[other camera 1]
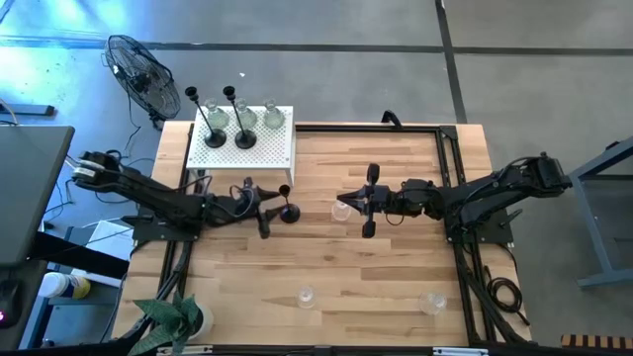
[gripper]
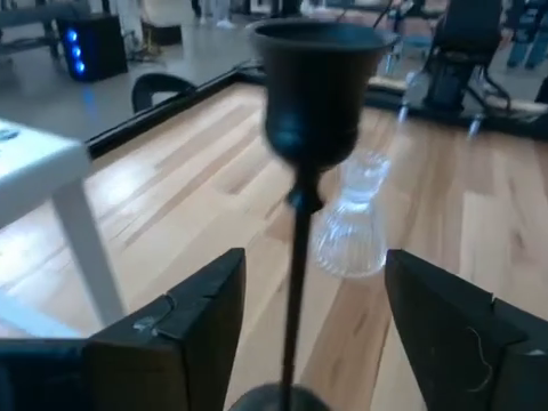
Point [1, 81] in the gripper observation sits 127.9 in from the camera.
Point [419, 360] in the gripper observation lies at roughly 3.3 in from the camera.
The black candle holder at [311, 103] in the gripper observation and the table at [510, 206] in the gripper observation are 16.1 in apart.
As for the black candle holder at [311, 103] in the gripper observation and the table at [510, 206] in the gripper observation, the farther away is the table.
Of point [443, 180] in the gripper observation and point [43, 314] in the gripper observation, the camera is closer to point [43, 314] in the gripper observation.
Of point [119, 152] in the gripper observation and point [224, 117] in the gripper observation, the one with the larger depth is point [224, 117] in the gripper observation.
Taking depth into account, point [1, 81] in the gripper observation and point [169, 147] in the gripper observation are 145.3 in apart.
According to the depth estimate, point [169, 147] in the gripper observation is 18.9 in from the camera.
